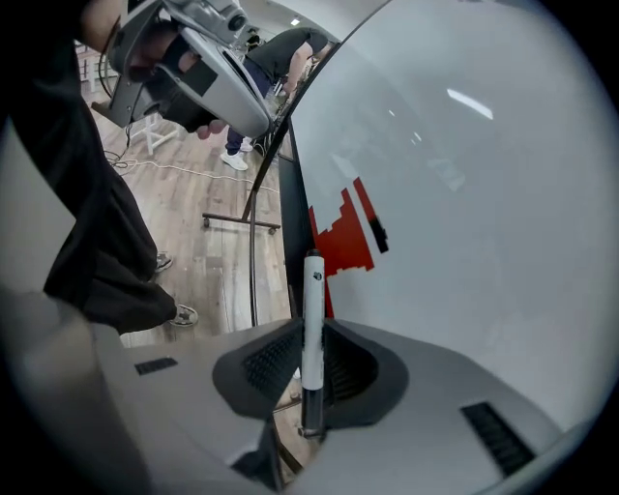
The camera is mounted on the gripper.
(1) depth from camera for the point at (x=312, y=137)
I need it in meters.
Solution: 0.267 meters
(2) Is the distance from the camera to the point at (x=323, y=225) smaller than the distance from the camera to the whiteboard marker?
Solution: No
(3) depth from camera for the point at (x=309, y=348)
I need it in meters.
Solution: 0.104 meters
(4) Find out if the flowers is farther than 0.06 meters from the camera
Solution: Flowers not visible
